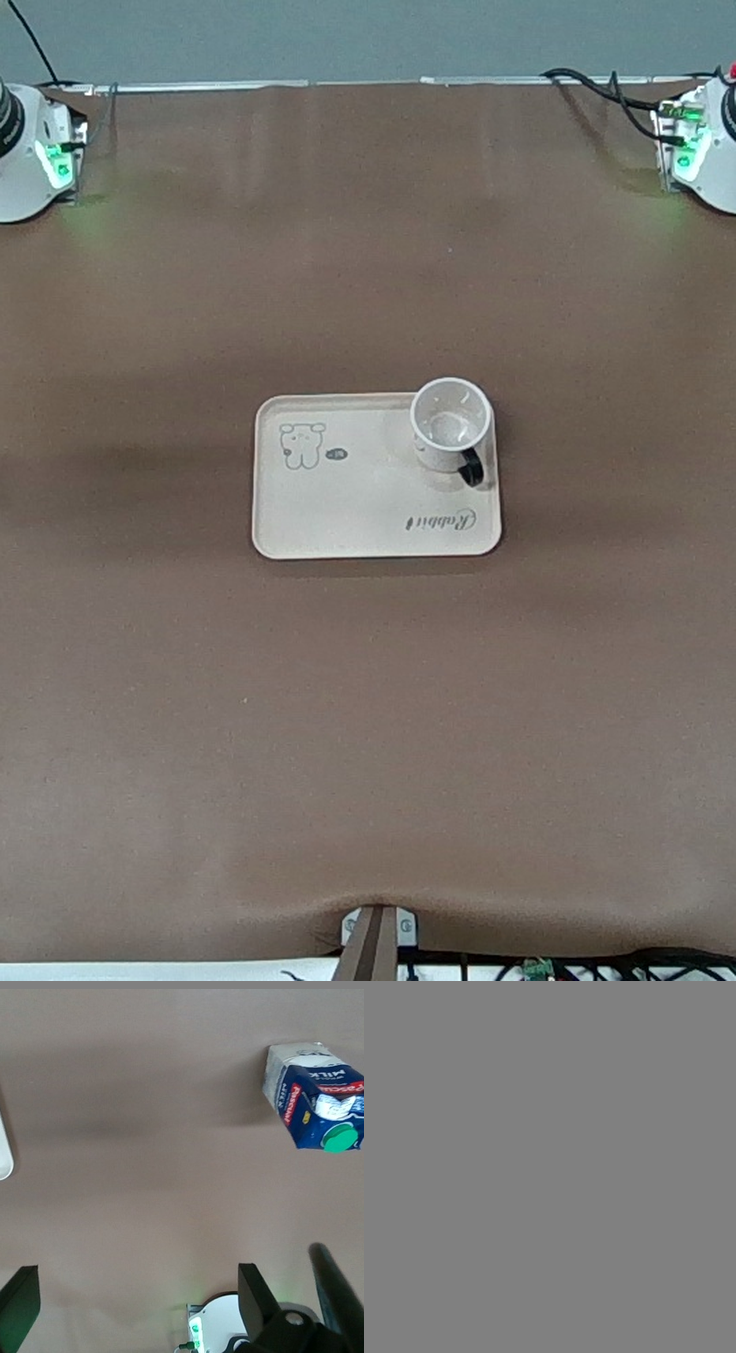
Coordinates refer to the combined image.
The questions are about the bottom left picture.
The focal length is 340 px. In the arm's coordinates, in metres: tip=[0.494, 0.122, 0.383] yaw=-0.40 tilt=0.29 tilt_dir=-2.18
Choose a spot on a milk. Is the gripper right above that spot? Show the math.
Milk: at (320, 1097)
Spot straight below the gripper: (166, 1087)
Error right in the picture ≈ 0.151 m
Error up in the picture ≈ 0.037 m (as if seen from straight overhead; perspective puts the point's pixel below the landing spot)
Picture right, in the arm's axes = (cos(yaw), sin(yaw)) = (cos(-0.40), sin(-0.40)) = (0.921, -0.389)
Picture up, in the arm's axes = (-sin(yaw), cos(yaw)) = (0.389, 0.921)
Move = error right × picture right + error up × picture up = 0.151 × (0.921, -0.389) + 0.037 × (0.389, 0.921) = (0.153, -0.025) m
Goal = tip + move = (0.494, 0.122) + (0.153, -0.025) = (0.647, 0.097) m
Distance to move = √(0.153² + (-0.025)²) = 0.155 m
Lined up (within 0.02 m)? 0.155 ≥ 0.02, so no
